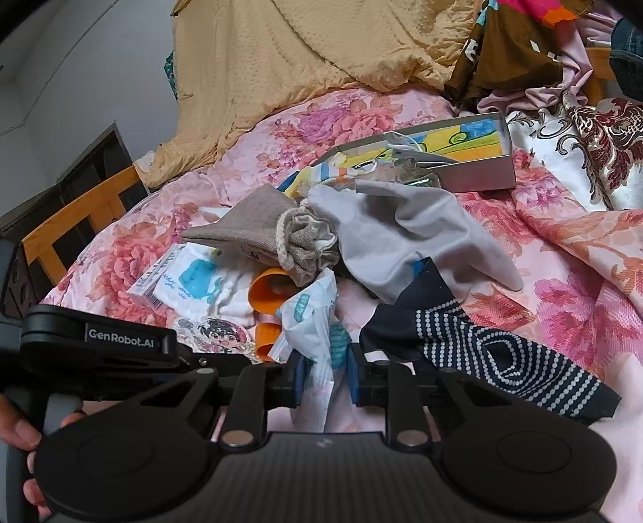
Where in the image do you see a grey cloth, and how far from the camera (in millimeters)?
(402, 226), 203 mm
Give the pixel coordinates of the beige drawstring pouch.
(261, 233)
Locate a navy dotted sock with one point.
(502, 362)
